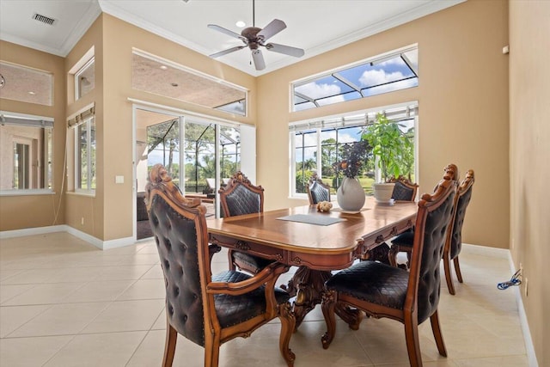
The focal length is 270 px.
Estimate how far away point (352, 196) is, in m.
2.422
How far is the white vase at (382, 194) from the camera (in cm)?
308.2
